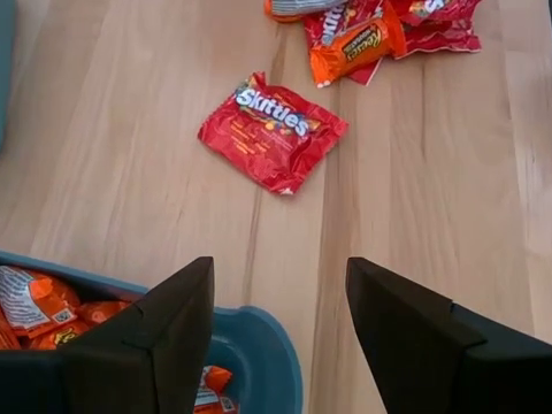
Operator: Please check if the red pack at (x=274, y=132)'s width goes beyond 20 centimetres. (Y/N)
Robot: N
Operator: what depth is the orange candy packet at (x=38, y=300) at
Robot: Close to 18.0 centimetres.
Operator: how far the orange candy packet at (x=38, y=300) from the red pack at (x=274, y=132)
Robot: Roughly 17.5 centimetres.
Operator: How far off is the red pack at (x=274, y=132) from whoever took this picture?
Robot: Estimated at 26.2 centimetres.
